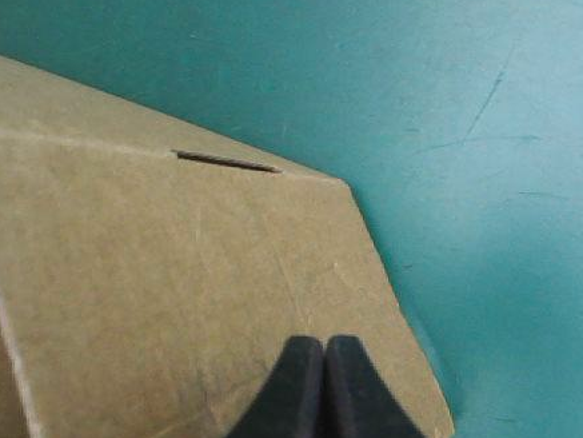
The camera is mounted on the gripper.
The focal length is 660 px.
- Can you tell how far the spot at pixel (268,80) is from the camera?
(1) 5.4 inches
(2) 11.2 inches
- (2) 11.2 inches
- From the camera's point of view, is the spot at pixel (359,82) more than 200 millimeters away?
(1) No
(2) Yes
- (2) Yes
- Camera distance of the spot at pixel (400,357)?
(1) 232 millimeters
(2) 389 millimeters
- (1) 232 millimeters
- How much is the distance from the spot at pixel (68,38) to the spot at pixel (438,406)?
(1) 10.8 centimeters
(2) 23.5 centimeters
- (2) 23.5 centimeters
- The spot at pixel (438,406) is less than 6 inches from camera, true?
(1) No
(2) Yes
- (1) No
